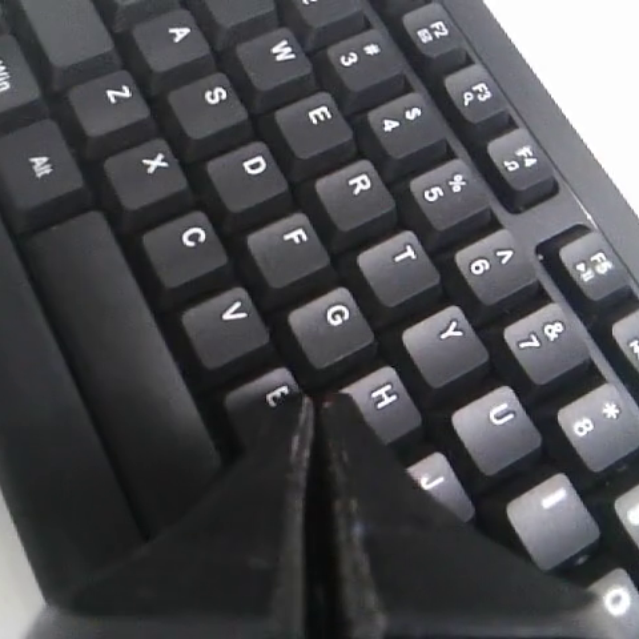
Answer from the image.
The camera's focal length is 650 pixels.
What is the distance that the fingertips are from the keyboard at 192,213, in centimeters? 5.9 cm.
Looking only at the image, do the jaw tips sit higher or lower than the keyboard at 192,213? Lower.
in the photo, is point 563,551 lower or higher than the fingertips Lower.
